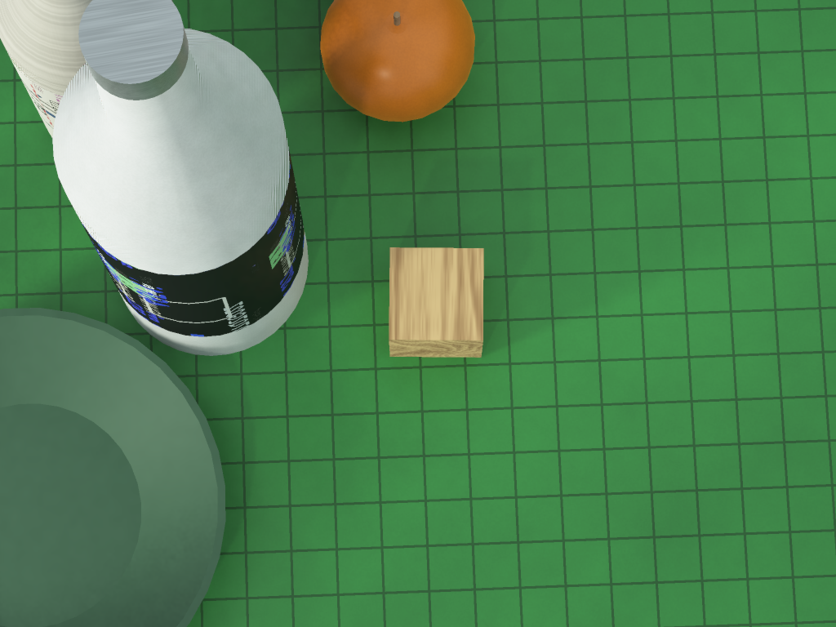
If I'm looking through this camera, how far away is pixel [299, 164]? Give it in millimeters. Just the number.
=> 1068
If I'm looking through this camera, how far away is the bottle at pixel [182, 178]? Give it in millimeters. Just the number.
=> 840
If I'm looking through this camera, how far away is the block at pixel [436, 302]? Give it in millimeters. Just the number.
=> 1020
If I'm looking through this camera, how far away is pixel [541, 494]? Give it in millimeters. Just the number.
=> 1042
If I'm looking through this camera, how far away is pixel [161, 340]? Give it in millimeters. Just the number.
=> 1047
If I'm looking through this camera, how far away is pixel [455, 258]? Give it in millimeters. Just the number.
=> 1024
